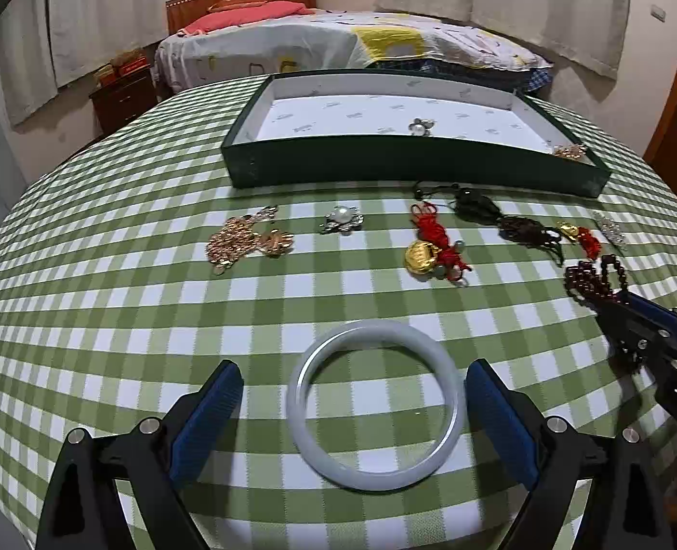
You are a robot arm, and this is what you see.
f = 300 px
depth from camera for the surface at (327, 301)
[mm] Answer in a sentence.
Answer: The estimated depth of the surface at (327, 301) from the camera is 140 millimeters.
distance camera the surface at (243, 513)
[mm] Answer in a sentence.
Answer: The estimated depth of the surface at (243, 513) from the camera is 80 millimeters.
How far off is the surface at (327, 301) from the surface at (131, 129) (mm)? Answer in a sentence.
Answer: distance from the surface at (131, 129) to the surface at (327, 301) is roughly 452 millimeters
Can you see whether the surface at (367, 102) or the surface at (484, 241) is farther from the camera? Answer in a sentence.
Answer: In terms of distance to the camera, between the surface at (367, 102) and the surface at (484, 241) the larger belongs to the surface at (367, 102).
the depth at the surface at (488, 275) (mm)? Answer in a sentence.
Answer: From the viewpoint of this photo, the surface at (488, 275) is 147 millimeters away.
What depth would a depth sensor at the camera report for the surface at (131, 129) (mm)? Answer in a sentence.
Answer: The depth of the surface at (131, 129) is 341 millimeters.
